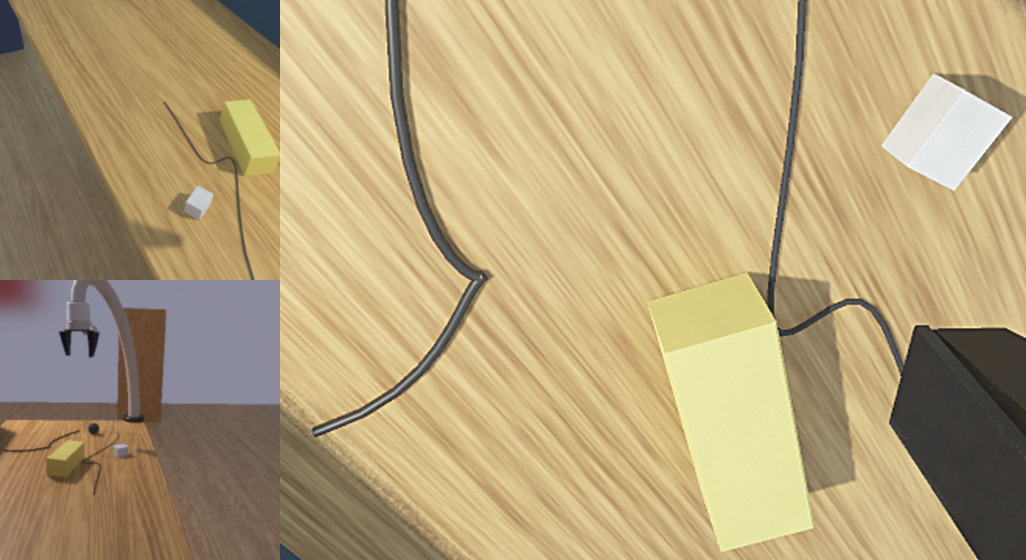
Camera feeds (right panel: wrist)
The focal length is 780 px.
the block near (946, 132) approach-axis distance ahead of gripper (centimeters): 27.2
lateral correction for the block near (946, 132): right
